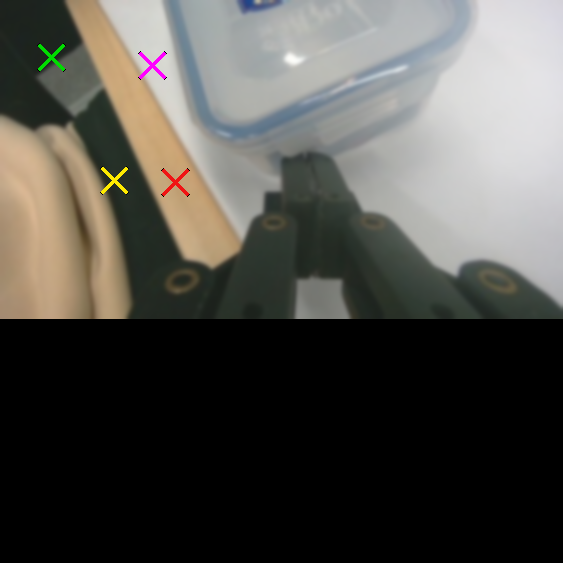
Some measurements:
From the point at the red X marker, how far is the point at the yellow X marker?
The distance of the point at the red X marker from the point at the yellow X marker is about 13.0 cm.
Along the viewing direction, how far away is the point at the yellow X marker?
Looking through the camera, the point at the yellow X marker is about 26.1 cm away.
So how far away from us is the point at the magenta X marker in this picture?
In this image, the depth of the point at the magenta X marker is roughly 19.1 cm.
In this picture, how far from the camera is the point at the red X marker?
The point at the red X marker is at a depth of 16.7 cm.
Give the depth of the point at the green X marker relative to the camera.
The z-distance from the camera to the point at the green X marker is 105.5 cm.
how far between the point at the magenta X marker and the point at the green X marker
distance from the point at the magenta X marker to the point at the green X marker is roughly 119.4 cm
